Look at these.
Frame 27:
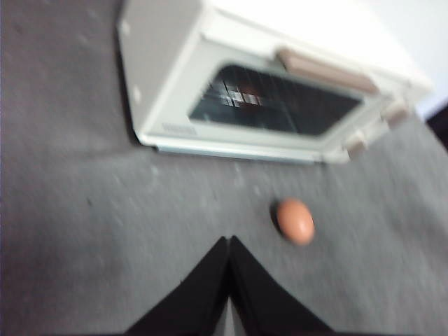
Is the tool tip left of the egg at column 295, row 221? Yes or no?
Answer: Yes
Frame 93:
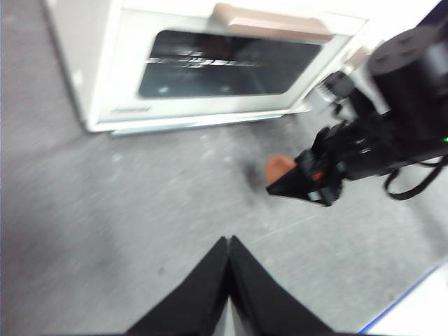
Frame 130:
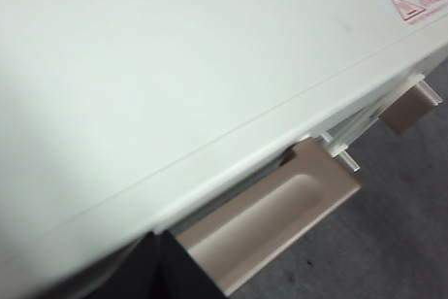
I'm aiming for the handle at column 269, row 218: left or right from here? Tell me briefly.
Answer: The handle at column 269, row 218? right.
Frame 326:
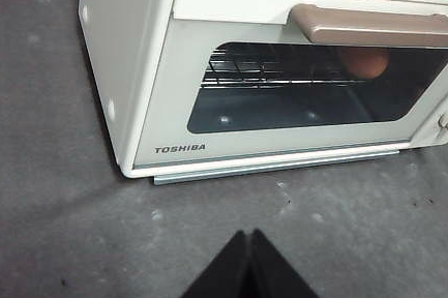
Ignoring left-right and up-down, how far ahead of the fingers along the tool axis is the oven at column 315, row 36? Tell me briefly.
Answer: Looks like 17.2 cm.
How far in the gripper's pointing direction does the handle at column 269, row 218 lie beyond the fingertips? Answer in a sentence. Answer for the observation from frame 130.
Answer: The handle at column 269, row 218 is 2.5 cm ahead.
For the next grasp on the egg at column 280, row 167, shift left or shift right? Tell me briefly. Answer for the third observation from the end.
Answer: Right, judging by the image.
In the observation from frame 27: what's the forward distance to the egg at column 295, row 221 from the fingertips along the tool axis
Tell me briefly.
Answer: About 25.5 cm.
